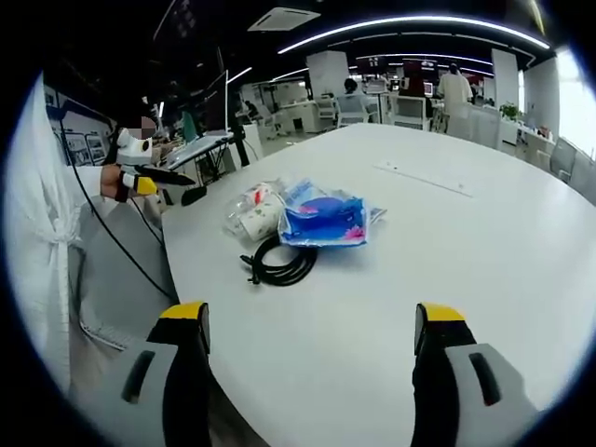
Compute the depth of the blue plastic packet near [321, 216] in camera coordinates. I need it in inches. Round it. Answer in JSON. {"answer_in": 12}
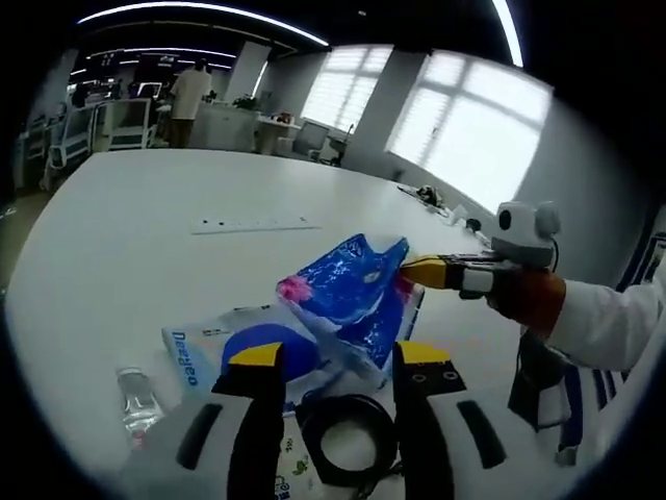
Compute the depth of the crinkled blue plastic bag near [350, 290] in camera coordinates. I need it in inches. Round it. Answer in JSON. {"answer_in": 7}
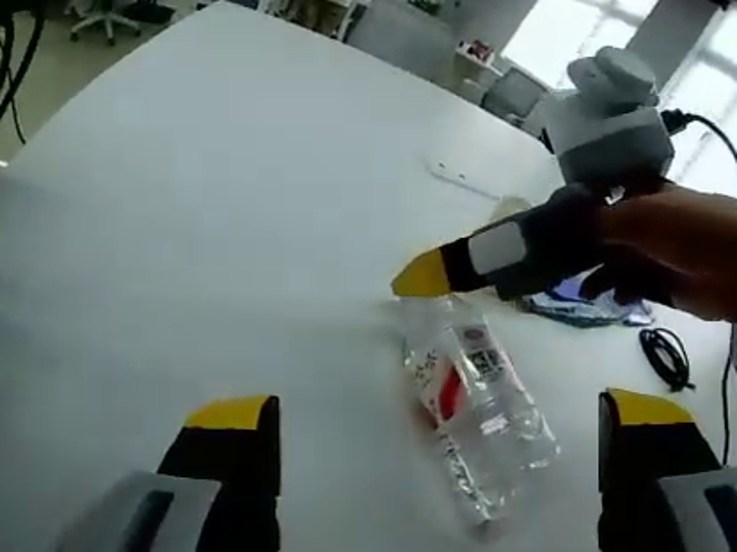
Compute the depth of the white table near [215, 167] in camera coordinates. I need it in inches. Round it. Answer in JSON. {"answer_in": 12}
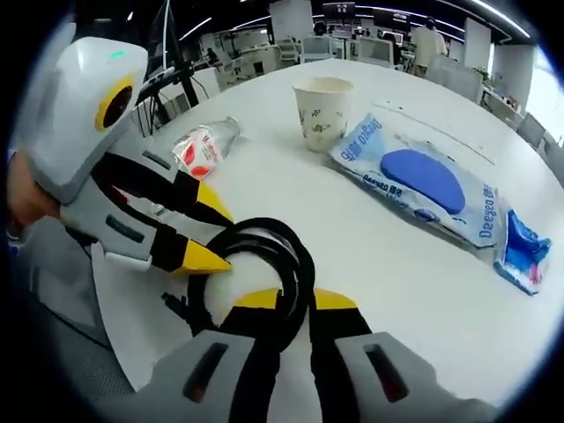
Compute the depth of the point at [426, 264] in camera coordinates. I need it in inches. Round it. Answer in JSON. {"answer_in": 5}
